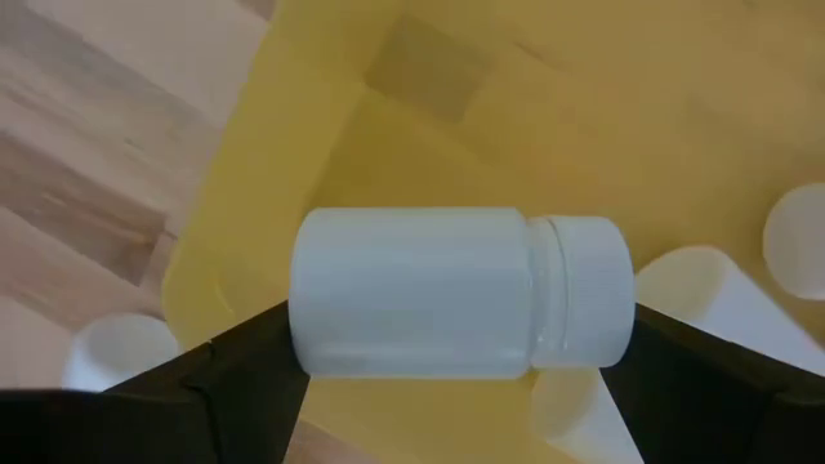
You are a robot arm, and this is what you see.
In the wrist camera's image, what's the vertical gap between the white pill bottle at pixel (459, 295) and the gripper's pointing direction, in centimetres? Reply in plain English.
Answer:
Around 1.5 centimeters up, I think.
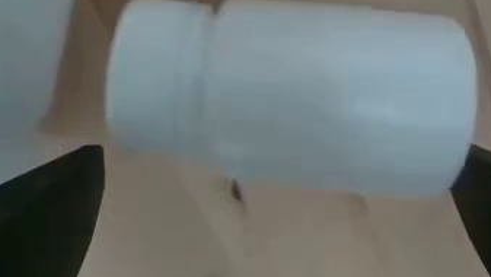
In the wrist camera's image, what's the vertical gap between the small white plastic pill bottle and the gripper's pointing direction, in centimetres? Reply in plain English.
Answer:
Around 2.1 centimeters up, I think.
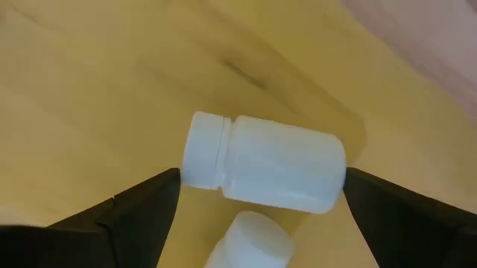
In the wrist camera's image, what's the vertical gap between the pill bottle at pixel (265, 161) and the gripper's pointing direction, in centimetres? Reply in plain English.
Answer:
Around 1.0 centimeters up, I think.
